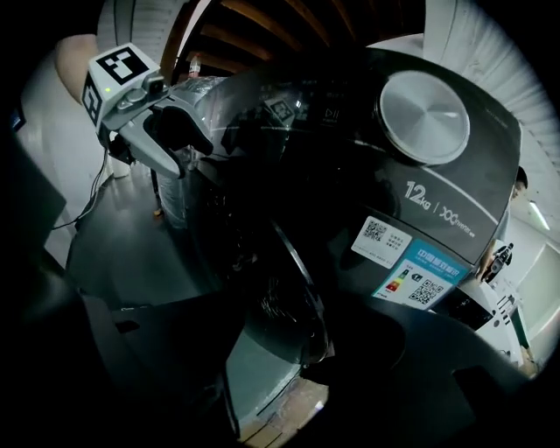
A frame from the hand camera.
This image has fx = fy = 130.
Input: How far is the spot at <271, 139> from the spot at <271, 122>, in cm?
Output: 1.9 centimeters.
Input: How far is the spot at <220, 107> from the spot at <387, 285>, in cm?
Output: 32.3 centimeters.
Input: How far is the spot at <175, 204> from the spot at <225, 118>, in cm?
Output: 70.3 centimeters.
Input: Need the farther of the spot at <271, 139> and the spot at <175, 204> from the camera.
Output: The spot at <175, 204>.
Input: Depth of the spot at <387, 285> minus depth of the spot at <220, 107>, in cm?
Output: -6.8 centimeters.
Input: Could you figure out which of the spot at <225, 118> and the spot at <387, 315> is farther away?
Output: The spot at <225, 118>.
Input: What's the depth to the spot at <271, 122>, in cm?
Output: 11.7 centimeters.
